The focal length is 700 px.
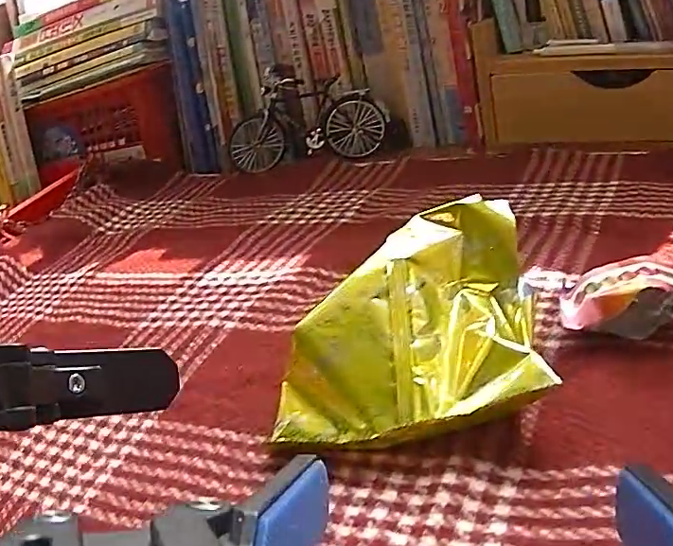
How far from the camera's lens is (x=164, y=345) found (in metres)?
0.460

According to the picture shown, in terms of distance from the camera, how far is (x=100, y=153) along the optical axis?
864 millimetres

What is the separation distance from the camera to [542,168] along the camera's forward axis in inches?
23.73

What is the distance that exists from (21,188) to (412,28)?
53.6cm

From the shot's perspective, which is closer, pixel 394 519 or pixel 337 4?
pixel 394 519

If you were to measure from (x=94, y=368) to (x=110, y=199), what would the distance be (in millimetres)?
620

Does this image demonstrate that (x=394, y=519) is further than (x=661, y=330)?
No

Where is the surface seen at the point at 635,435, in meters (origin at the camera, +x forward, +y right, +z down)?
(0.286, 0.131, 0.072)

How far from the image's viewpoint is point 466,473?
29.3 cm

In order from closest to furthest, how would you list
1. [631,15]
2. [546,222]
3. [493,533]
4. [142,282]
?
[493,533] < [546,222] < [142,282] < [631,15]

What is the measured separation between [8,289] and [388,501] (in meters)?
0.481

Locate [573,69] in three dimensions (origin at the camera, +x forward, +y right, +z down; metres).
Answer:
(0.623, 0.218, -0.196)

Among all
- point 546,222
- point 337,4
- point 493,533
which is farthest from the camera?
point 337,4

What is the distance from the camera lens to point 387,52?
2.428ft

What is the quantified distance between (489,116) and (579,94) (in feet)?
0.307

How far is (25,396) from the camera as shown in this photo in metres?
0.175

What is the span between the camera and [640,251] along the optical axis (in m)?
0.430

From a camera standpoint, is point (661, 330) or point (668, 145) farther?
point (668, 145)

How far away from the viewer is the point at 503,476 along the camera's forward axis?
0.289 meters

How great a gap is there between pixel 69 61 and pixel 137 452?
0.633 m

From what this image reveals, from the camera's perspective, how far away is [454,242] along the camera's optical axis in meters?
0.372

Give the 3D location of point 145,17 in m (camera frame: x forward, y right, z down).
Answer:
(0.769, -0.233, -0.294)

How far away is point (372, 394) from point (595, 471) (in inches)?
4.37
